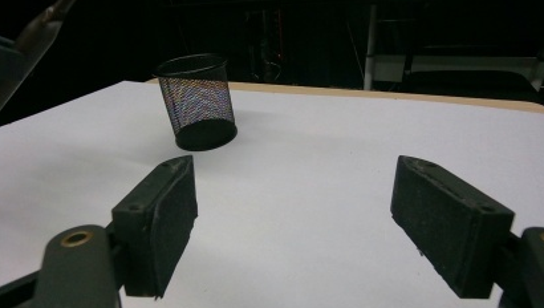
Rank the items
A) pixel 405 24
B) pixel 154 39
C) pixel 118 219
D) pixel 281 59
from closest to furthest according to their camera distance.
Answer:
pixel 118 219 → pixel 154 39 → pixel 405 24 → pixel 281 59

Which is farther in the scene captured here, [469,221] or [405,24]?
[405,24]

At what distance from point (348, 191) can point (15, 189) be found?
0.366 m

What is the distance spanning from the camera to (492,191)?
246 mm

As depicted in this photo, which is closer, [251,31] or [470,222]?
[470,222]

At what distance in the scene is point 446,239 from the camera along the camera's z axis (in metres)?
0.076

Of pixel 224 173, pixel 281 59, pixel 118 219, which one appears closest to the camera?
pixel 118 219

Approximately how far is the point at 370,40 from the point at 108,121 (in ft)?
4.817

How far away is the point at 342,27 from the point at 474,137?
1.768 m

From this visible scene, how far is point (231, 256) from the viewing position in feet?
0.706

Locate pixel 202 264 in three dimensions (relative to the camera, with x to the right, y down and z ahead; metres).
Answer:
(-0.051, 0.082, 0.211)

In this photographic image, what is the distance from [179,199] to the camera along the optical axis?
3.15 inches

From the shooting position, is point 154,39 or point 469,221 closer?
point 469,221

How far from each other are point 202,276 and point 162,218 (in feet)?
0.503

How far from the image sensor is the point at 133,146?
0.384 m

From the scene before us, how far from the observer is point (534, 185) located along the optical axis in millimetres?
249

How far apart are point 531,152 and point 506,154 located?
0.95 inches

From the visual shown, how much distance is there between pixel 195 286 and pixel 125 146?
0.259 m

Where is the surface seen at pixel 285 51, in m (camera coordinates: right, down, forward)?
(0.099, -0.739, 2.075)

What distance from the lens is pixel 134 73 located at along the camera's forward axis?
5.187 feet

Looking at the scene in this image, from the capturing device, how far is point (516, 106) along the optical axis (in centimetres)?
42.7

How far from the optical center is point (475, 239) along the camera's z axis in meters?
0.067

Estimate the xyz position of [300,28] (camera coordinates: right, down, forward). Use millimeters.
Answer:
(188, -831, 1910)
